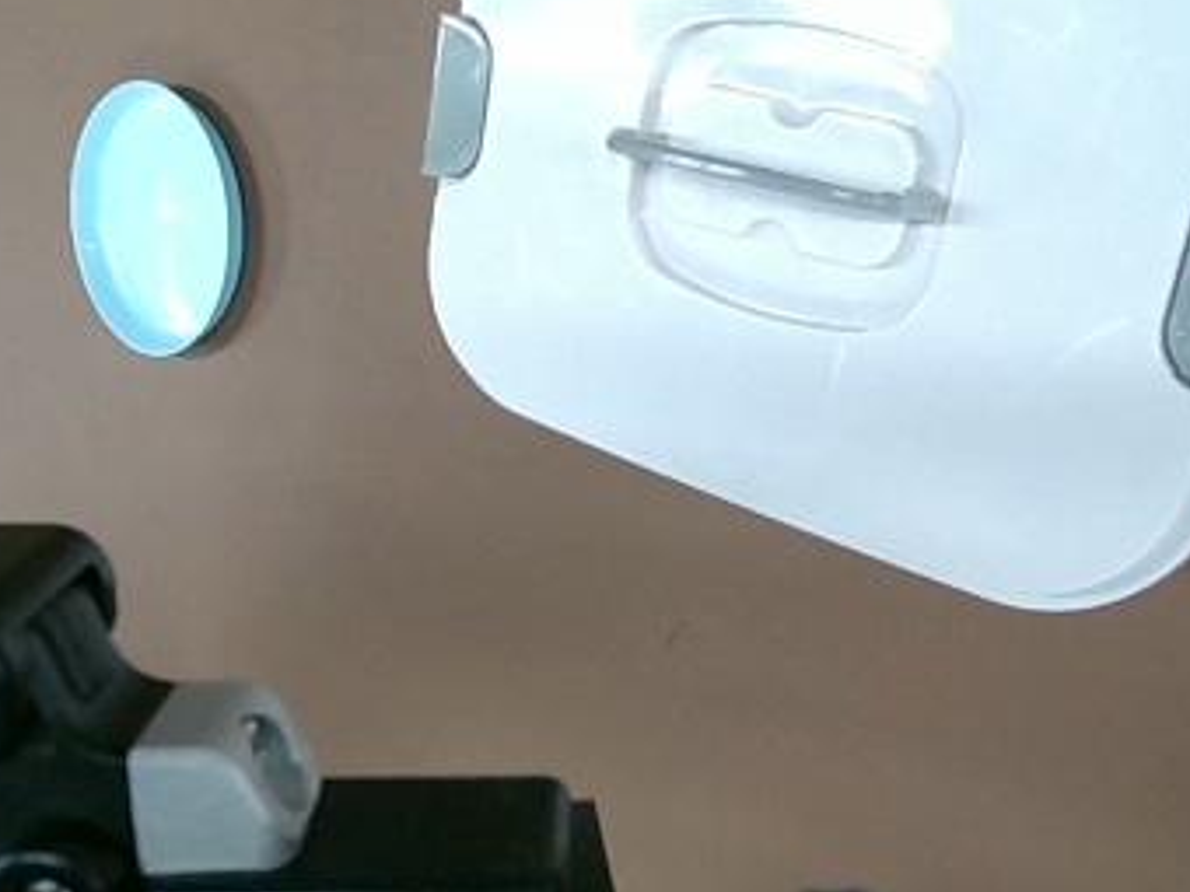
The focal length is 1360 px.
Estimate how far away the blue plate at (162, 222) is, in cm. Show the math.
Actual size ≈ 18.2 cm
Edge pixels: (159, 85), (159, 355)
Apparent size = 355 - 85 = 270 px
Depth = focal length × actual size / apparent size = 1360 × 18.2 / 270 = 91.7 cm
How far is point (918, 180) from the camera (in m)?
0.434
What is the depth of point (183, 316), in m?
0.925
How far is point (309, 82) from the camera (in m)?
0.827
